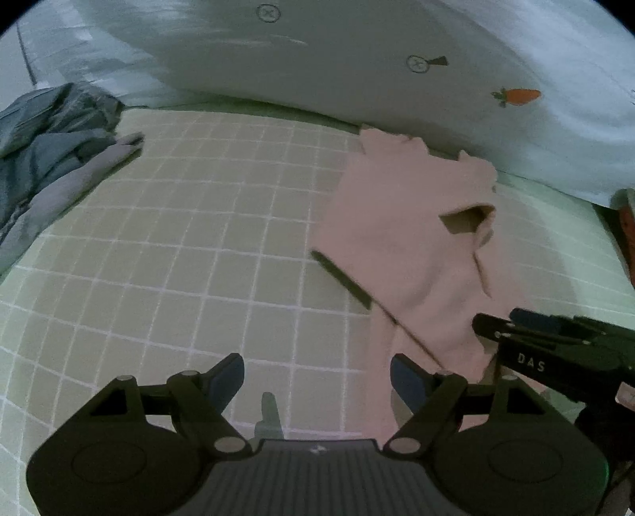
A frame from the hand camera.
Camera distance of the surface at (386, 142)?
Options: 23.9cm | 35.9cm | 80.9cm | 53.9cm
35.9cm
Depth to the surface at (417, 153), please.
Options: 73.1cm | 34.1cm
34.1cm
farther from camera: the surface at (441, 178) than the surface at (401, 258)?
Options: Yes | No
Yes
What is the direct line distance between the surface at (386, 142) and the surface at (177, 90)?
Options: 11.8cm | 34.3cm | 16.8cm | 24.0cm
34.3cm
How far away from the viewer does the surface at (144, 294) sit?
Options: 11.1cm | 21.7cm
21.7cm
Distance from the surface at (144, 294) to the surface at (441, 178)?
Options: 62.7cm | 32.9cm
32.9cm
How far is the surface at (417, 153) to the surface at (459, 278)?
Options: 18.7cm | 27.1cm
18.7cm
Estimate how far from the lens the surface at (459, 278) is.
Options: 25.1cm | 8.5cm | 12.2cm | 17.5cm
25.1cm
